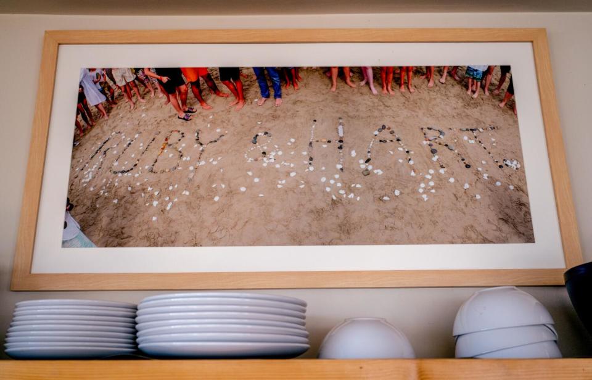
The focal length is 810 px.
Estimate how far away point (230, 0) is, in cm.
163.6
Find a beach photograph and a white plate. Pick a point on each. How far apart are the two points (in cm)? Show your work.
Beach photograph: pixel (298, 158), depth ≈ 155.5 cm
White plate: pixel (222, 330), depth ≈ 119.8 cm
Gap across the image ≈ 29.2 cm
Depth gap = 155.5 - 119.8 = 35.7 cm
Distance = √(gap across the image² + depth gap²) = √(29.2² + 35.7²) = 46.1 cm
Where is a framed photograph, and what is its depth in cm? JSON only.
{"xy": [296, 163], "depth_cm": 155.2}
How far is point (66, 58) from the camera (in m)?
1.630
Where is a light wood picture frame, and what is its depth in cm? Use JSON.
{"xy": [291, 279], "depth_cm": 147.8}
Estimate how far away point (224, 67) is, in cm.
161.9
